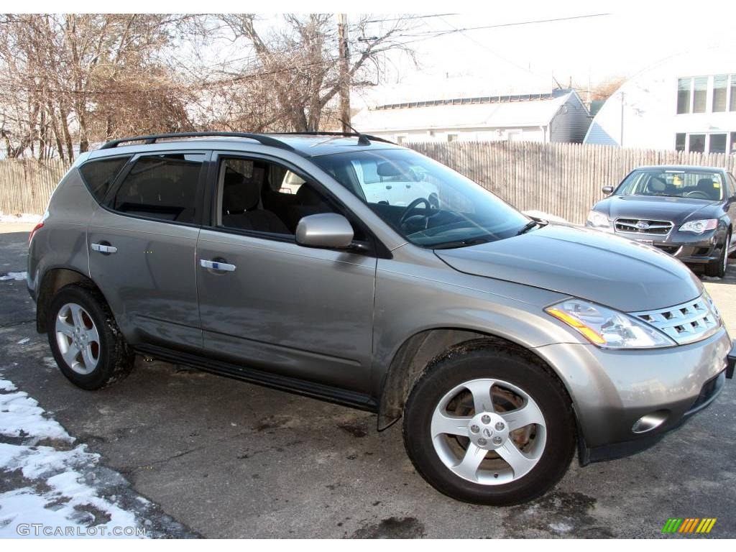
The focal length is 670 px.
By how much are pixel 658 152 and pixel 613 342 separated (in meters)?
14.0

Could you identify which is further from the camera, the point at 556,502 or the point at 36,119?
the point at 36,119

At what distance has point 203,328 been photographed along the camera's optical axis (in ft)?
13.7

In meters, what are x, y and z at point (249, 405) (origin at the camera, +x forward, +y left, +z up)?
(4.66, 0.82, -0.90)

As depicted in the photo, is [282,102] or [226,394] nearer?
[226,394]

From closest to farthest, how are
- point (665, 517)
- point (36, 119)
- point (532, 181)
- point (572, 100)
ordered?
1. point (665, 517)
2. point (532, 181)
3. point (36, 119)
4. point (572, 100)

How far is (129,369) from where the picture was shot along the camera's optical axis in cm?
485

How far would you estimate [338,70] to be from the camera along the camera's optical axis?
65.7 ft

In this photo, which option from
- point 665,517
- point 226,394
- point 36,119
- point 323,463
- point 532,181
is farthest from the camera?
point 36,119

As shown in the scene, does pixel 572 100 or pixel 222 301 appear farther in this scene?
pixel 572 100

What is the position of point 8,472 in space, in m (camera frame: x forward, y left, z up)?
(3.67, 1.97, -1.08)

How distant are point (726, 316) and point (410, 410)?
16.3 feet

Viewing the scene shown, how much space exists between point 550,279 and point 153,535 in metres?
2.18

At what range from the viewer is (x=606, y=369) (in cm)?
296

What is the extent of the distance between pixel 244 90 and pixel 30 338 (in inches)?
516

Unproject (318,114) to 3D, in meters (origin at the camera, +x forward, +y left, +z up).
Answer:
(20.02, 1.47, 4.83)

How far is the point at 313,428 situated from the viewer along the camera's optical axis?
4277 millimetres

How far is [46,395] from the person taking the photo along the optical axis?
4852mm

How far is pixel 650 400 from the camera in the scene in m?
2.98

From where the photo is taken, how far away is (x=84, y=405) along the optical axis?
15.3 feet

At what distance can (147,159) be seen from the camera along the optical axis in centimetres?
465

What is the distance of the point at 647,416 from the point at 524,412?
545 millimetres

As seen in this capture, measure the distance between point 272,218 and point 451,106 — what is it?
109 feet
